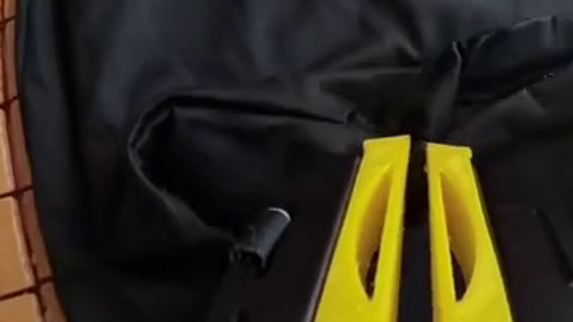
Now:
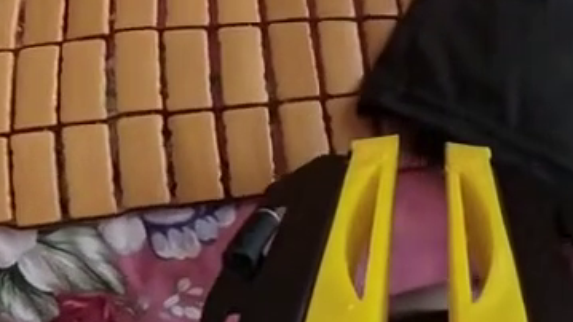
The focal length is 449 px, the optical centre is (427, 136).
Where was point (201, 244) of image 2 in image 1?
out of view
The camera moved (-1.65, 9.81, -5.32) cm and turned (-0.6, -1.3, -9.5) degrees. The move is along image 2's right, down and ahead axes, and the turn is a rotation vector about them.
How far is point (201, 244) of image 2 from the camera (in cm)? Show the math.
In image 1: out of view, so can't triangulate
Depth ≈ 23.0 cm
